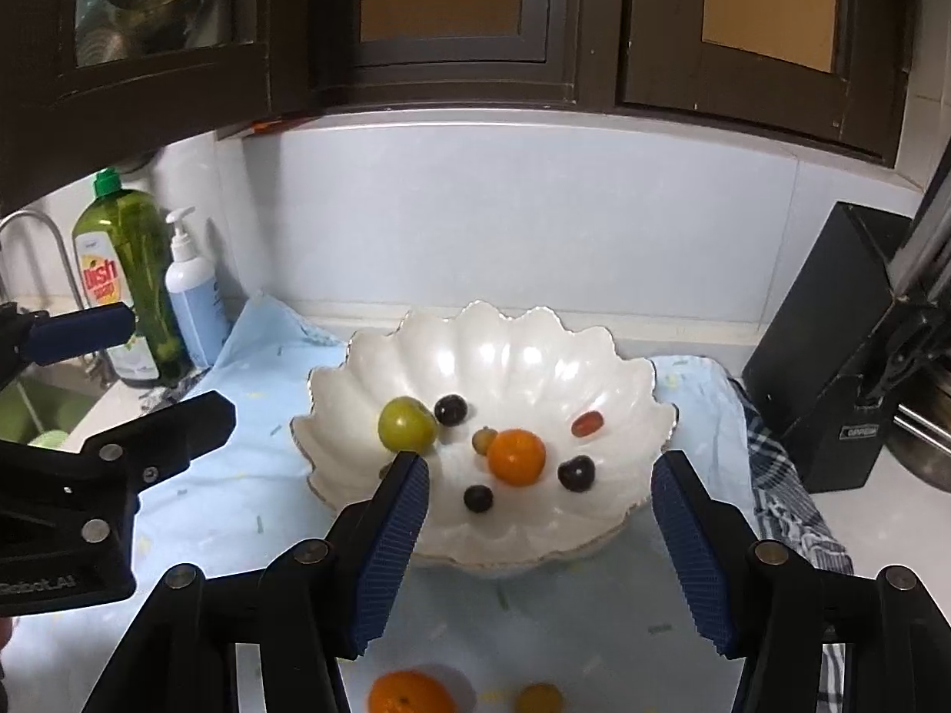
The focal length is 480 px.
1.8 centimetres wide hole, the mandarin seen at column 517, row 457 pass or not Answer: No
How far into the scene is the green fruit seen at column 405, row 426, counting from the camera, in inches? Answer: 13 inches
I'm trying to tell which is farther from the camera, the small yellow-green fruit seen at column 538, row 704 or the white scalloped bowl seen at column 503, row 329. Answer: The white scalloped bowl
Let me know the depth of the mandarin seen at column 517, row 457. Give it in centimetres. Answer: 33 centimetres
